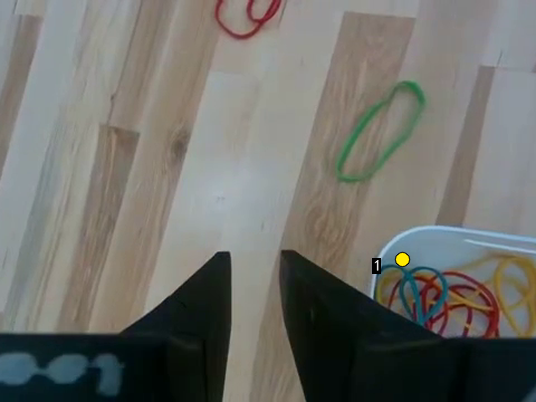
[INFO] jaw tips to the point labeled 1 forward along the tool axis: 106 mm
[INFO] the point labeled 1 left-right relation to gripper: Right
